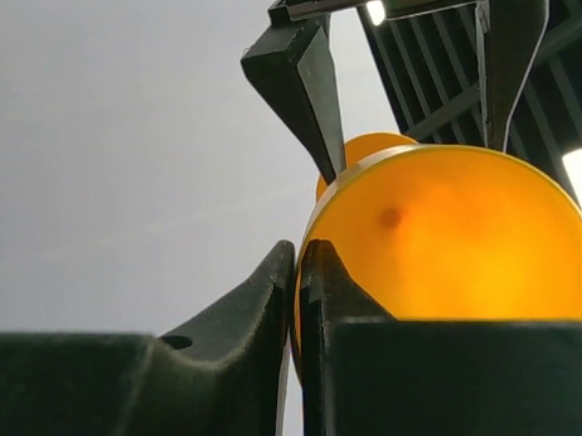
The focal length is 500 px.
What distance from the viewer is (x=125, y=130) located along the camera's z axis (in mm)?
717

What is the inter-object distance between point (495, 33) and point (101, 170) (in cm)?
61.9

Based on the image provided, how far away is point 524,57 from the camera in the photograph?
0.181 meters

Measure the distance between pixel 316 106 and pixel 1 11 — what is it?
0.657 meters

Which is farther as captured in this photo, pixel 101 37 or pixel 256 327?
pixel 101 37

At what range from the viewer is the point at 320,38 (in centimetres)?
24.1

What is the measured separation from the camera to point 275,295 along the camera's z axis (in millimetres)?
97

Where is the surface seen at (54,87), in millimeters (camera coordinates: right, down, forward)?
(-324, -180, 693)

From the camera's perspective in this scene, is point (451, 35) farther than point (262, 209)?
Yes

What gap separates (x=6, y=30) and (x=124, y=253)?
1.124 ft

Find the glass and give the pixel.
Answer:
(465,242)

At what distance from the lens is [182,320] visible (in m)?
0.700

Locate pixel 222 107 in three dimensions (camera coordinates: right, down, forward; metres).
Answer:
(-0.106, -0.172, 0.774)

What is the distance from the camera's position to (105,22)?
0.730 m

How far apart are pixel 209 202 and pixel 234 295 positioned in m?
0.655

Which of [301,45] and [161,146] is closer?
[301,45]

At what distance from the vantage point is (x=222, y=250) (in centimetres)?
73.7

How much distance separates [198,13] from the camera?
0.784m
